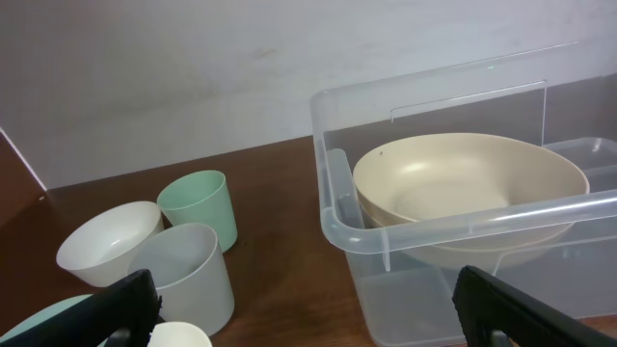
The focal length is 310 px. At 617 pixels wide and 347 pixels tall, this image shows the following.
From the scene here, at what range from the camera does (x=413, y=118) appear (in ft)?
1.29

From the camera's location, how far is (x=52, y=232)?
48.8 cm

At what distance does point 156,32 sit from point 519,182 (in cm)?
57.0

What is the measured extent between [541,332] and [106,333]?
0.10m

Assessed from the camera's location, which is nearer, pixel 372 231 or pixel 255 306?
pixel 372 231

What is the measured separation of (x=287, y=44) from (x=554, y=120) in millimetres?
414

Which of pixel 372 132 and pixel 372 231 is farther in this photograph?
pixel 372 132

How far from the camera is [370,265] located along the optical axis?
17.5 cm

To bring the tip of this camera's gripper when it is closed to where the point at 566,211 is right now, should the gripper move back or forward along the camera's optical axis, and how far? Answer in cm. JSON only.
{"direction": "forward", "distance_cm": 5.8}

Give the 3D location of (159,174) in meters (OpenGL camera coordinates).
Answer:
(-0.288, -0.001, -0.596)

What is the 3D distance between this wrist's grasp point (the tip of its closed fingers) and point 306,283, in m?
0.23

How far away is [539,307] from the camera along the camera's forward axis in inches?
2.63

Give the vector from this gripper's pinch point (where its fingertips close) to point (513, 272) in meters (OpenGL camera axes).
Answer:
(0.126, -0.027, -0.096)

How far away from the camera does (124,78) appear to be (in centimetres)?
55.0

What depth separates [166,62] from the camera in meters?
0.54

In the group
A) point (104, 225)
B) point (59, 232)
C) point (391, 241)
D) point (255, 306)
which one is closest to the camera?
point (391, 241)

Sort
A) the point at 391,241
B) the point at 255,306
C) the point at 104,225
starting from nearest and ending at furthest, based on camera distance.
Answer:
the point at 391,241, the point at 255,306, the point at 104,225

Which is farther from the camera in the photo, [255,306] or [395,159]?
[395,159]

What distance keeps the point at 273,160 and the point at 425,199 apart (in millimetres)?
289

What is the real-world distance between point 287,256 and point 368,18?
0.42 m

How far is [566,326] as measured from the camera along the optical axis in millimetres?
60

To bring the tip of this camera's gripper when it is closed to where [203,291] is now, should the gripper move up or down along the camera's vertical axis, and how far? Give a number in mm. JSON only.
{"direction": "down", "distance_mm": 59}

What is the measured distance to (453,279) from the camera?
0.19m

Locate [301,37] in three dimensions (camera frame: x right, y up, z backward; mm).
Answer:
(-15, 237, -539)

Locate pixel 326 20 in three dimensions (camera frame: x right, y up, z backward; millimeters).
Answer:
(28, 261, -529)

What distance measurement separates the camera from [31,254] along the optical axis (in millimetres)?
447

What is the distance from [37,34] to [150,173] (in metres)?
0.29
